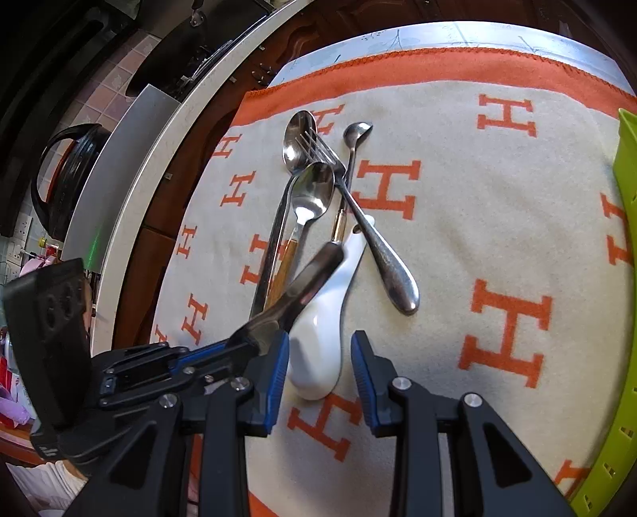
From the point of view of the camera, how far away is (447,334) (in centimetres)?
10.5

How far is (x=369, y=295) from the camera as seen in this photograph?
0.443ft

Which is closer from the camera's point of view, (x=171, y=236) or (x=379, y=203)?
(x=379, y=203)

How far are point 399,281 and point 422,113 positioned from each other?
133 mm

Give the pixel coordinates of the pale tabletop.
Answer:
[398,38]

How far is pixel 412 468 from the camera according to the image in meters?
0.042

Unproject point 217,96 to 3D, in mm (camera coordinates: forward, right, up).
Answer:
(338, -190, 332)

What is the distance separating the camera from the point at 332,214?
0.166 metres

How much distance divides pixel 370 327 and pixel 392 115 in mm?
163

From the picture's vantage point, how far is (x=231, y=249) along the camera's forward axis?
0.732 feet

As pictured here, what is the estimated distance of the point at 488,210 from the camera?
0.350ft

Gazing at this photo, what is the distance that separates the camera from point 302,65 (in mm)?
305

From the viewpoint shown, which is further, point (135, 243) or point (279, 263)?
point (135, 243)

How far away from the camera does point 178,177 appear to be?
13.56 inches

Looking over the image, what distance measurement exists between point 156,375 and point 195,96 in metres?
0.427

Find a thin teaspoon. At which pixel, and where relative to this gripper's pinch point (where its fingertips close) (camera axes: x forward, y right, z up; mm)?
(352, 151), offset (40, 25, 130)

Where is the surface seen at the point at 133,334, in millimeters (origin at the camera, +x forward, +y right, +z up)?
(335, -334, -111)

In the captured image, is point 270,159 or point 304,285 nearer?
point 304,285

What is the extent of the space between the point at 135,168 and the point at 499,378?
1.714 ft
